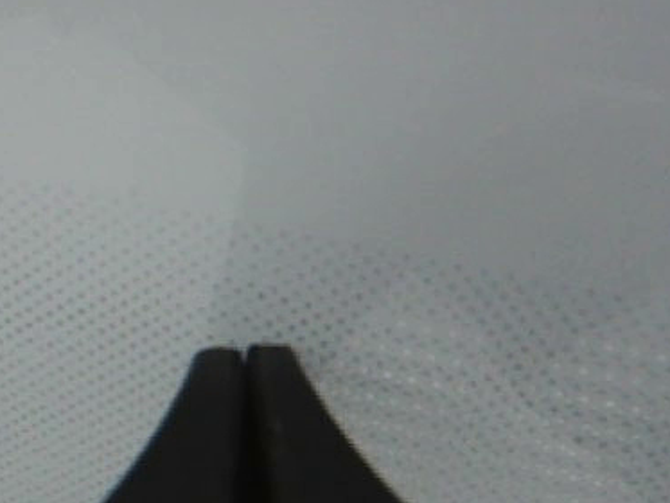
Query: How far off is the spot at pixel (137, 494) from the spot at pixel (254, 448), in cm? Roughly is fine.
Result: 2 cm
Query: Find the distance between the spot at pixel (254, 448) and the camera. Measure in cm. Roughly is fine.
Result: 10 cm
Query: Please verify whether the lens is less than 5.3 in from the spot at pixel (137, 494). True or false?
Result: true
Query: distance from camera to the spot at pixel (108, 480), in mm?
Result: 150 mm
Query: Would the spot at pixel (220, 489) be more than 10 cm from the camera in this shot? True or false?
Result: false
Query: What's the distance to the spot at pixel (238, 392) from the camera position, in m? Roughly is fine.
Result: 0.10 m
